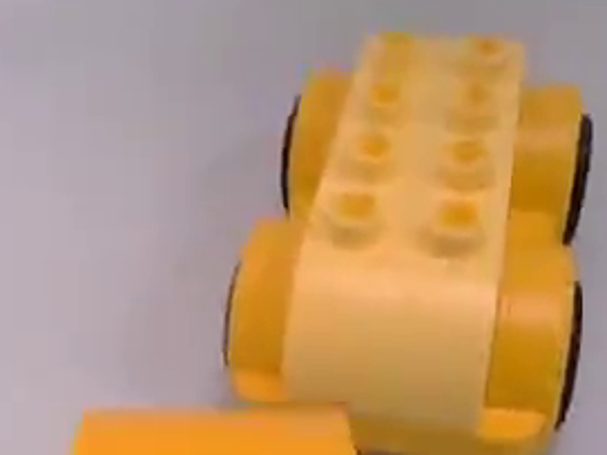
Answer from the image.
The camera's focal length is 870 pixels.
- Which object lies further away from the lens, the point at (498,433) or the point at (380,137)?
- The point at (380,137)
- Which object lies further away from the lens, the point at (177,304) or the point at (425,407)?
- The point at (177,304)
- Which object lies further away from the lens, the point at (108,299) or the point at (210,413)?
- The point at (108,299)
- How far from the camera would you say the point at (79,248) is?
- About 206 mm
